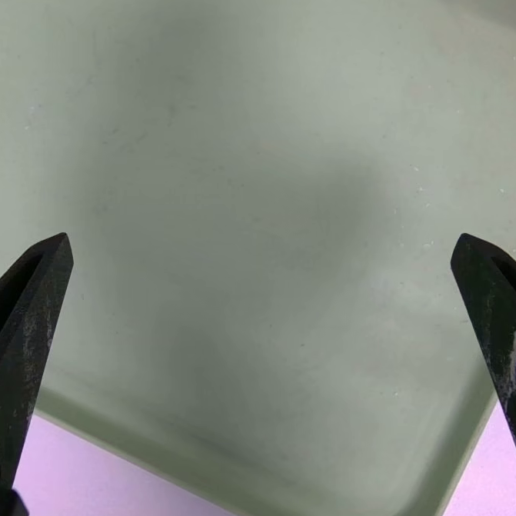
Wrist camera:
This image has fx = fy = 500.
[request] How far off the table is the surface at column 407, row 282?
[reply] It's 0.000 m up.
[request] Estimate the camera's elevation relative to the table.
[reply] The camera is at 0.214 m.
